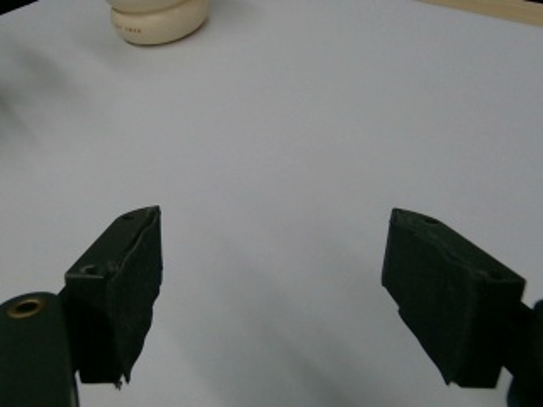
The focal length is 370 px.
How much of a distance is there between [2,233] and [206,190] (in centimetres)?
13.7

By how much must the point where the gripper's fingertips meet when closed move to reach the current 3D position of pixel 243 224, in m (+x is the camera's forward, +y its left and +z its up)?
(0.103, 0.015, -0.006)

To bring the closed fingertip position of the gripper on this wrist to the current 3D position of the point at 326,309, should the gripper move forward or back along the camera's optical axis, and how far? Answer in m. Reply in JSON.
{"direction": "forward", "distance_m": 0.067}

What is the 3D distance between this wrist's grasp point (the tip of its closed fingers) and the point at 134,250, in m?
0.046

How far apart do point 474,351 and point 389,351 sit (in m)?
0.098

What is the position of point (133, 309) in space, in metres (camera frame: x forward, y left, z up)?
(0.074, 0.029, -0.022)

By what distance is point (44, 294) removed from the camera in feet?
0.213

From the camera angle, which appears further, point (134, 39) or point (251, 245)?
point (134, 39)

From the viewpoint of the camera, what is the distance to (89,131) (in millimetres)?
285

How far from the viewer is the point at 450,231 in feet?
0.297

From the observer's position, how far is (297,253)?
0.201m

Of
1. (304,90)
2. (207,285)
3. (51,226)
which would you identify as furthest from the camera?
(304,90)

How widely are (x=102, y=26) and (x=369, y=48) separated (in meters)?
0.299

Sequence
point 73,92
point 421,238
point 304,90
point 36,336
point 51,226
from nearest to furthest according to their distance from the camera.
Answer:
point 36,336 → point 421,238 → point 51,226 → point 304,90 → point 73,92

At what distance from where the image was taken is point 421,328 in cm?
8.9

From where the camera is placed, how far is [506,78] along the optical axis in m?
0.284

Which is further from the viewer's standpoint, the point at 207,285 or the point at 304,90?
the point at 304,90

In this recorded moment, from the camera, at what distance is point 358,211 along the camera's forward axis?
0.216 m

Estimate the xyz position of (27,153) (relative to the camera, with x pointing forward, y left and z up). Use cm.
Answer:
(27.5, 19.3, 4.0)

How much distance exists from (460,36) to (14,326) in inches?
14.71

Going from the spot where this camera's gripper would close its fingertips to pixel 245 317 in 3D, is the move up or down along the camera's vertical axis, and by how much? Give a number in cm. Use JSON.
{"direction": "down", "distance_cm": 5.0}

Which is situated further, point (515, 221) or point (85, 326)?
point (515, 221)

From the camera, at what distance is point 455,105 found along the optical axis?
0.268 m

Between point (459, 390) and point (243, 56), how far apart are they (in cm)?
29.5

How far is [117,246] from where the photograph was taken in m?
0.074

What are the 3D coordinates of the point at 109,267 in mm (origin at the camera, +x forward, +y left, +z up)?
(67, 30, -12)

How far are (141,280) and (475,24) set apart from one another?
1.220 ft
